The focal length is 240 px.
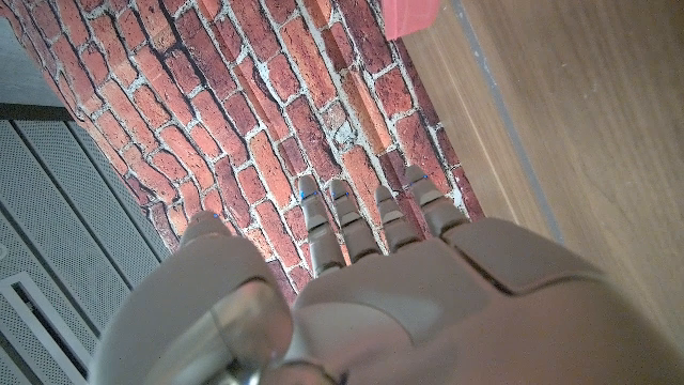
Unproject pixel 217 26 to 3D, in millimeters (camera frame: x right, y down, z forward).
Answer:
(-273, -363, 545)

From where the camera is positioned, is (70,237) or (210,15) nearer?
(210,15)

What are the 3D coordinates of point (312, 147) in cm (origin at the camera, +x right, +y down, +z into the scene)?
(-5.8, -11.4, 57.1)

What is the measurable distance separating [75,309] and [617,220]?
1.480m

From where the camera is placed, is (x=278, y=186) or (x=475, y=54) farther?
(x=278, y=186)

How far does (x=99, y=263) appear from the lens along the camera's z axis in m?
1.033

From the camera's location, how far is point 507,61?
0.654ft

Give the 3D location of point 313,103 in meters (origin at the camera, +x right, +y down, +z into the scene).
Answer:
(-0.054, -0.203, 0.550)

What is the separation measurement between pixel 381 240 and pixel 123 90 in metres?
0.741

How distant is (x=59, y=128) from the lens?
1.179 meters

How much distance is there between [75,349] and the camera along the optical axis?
89.8cm

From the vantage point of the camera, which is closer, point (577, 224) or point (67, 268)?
point (577, 224)

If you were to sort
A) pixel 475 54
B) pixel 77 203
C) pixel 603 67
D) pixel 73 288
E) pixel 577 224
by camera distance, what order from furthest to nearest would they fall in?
pixel 77 203
pixel 73 288
pixel 475 54
pixel 577 224
pixel 603 67

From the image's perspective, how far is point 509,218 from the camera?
38.3cm

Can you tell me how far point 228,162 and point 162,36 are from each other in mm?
297

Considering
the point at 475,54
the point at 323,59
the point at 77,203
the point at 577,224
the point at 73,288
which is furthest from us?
the point at 77,203

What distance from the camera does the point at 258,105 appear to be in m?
0.580

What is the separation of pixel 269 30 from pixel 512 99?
511 millimetres

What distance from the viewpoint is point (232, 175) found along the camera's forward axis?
640 millimetres

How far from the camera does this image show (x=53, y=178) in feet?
3.463

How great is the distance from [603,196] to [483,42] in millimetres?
150

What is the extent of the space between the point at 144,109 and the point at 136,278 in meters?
0.905

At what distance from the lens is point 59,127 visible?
1.182 metres
